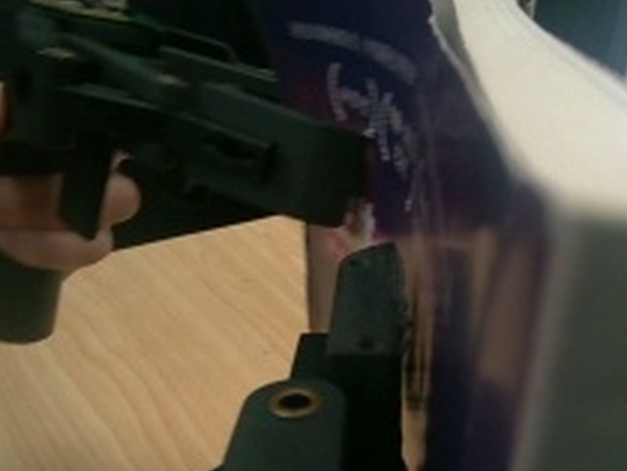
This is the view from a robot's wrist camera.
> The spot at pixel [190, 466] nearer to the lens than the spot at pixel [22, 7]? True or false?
false
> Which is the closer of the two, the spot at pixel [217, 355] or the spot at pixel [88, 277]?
the spot at pixel [217, 355]
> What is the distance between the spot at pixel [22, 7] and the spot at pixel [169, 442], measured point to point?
0.251 metres
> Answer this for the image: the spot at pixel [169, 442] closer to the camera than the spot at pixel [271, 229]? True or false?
true
